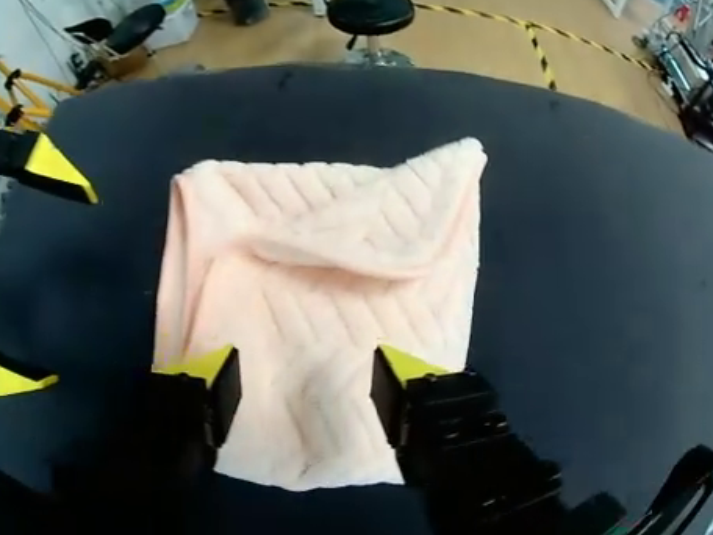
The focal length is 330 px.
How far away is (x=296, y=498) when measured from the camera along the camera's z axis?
0.636 ft

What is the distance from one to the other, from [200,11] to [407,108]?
2.10 metres

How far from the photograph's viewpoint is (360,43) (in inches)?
45.34

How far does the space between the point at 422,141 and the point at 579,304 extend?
0.18m

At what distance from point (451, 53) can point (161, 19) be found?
1.26 m

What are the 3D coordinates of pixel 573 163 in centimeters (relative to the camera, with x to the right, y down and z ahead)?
(20.2, -8.7, 24.3)

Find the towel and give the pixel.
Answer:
[318,271]

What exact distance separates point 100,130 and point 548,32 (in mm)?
2039

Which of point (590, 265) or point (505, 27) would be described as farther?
point (505, 27)

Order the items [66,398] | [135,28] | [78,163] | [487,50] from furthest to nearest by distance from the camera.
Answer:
[487,50] → [135,28] → [78,163] → [66,398]

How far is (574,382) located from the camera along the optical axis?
0.20 metres

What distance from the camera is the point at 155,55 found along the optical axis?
1.35 m

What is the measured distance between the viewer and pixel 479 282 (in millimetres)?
223

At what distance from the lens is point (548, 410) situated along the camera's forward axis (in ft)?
0.65

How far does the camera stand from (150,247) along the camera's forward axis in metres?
0.24

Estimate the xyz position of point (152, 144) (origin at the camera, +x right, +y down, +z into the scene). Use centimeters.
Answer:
(-20.2, -12.1, 26.6)

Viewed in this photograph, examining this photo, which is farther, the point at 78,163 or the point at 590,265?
the point at 78,163

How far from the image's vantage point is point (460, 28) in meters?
1.27
